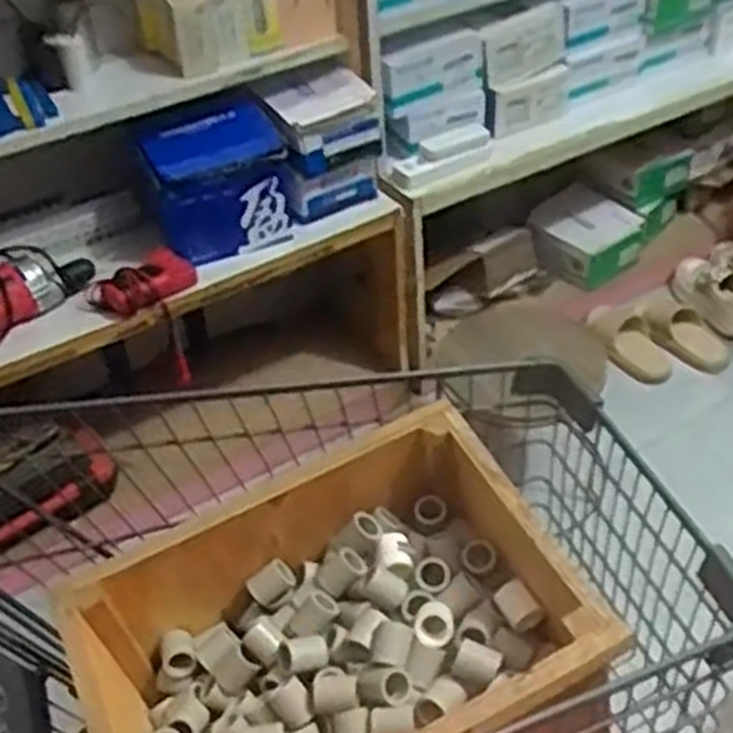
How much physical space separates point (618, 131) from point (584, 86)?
16.5 cm

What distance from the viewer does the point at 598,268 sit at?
7.239 ft

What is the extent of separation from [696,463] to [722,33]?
0.907 metres

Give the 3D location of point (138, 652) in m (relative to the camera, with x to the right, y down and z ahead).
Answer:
(-0.216, 0.271, 0.922)

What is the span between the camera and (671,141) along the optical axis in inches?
91.54

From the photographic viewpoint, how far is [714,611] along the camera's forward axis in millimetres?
821

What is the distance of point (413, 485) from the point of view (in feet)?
3.291

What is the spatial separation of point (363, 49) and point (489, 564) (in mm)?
1016

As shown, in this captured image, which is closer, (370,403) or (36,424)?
(370,403)

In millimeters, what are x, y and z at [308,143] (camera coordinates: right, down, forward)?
(-91, -351, 1586)

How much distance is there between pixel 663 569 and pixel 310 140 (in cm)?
94.9

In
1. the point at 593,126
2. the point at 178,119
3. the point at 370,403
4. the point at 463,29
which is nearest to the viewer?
the point at 370,403

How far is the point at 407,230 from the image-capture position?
174.8 cm

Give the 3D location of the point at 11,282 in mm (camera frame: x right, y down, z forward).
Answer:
(-525, -124, 1489)

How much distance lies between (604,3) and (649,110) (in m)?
0.269

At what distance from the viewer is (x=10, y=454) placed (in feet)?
5.395

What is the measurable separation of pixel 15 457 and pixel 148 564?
868 millimetres

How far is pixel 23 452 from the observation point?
1.654 meters

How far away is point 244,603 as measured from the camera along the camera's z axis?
980 millimetres

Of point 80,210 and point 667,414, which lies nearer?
point 80,210

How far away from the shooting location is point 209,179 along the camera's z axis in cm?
154.9

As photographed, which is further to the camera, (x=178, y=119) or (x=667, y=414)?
(x=667, y=414)

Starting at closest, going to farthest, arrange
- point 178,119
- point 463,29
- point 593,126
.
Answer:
point 178,119 → point 463,29 → point 593,126
